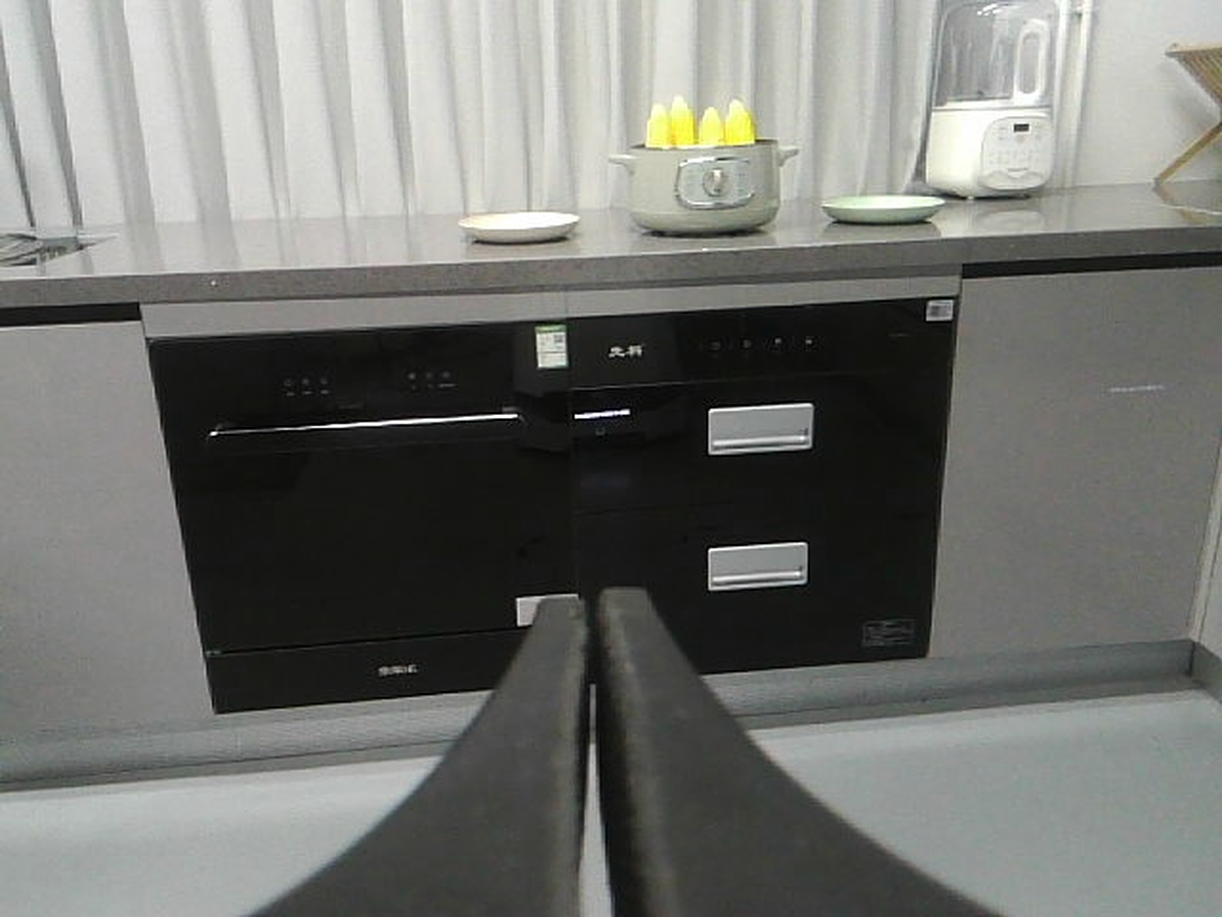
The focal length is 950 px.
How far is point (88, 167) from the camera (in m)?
1.86
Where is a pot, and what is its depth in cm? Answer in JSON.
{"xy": [690, 190], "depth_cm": 143.5}
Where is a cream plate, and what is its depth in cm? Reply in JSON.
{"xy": [531, 224], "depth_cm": 158.8}
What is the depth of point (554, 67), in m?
1.84
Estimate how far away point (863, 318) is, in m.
1.42
